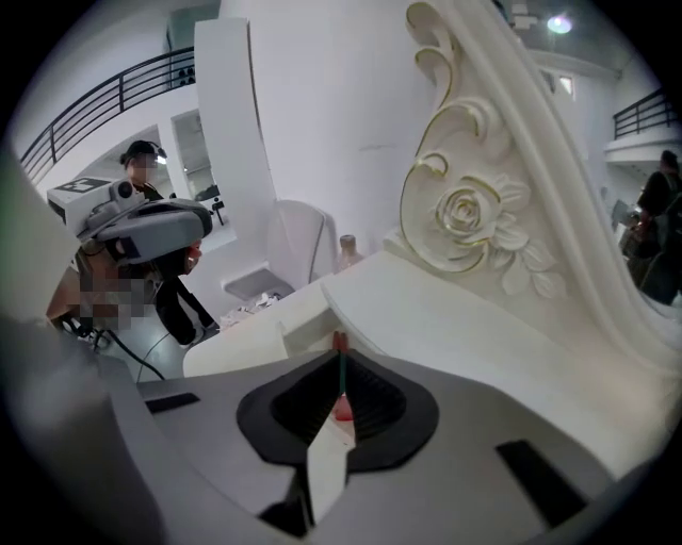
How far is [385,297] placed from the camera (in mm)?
190

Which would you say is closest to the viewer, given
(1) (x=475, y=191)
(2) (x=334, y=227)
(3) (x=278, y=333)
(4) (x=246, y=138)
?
(1) (x=475, y=191)

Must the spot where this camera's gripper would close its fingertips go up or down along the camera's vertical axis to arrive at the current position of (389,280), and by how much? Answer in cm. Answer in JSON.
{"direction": "up", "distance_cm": 4.1}

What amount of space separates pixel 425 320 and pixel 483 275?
0.088 metres

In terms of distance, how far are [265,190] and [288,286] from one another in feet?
1.691

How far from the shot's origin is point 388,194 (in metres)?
0.252

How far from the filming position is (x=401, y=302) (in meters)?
0.180

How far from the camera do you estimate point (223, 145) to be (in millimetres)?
504

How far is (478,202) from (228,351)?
0.413 metres

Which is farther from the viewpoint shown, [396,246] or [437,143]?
[396,246]

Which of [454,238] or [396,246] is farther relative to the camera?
[396,246]

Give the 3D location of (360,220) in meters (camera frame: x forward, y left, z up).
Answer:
(0.341, -0.040, 0.111)

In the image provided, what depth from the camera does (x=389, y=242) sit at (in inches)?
9.77

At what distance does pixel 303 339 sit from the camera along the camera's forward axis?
0.208 m

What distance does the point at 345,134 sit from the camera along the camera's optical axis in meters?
0.257

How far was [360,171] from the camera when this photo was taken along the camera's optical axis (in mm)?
278

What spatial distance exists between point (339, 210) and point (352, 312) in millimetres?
289

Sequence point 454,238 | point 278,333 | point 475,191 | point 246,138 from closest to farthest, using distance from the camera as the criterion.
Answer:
point 475,191, point 454,238, point 278,333, point 246,138

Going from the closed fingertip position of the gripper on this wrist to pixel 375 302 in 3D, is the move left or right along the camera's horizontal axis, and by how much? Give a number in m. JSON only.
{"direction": "right", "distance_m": 0.046}

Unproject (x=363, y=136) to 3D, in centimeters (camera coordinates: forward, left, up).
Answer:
(23.1, -3.7, 23.5)

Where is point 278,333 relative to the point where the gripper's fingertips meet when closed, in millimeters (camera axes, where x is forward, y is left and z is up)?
(75, 71, -23)

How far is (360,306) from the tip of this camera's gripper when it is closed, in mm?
84

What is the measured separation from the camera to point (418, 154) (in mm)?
149

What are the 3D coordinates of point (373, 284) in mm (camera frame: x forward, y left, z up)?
(211, -41, -18)

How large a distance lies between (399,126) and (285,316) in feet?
1.227

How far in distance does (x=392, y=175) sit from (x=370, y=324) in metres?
0.225

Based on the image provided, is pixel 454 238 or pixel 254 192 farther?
pixel 254 192
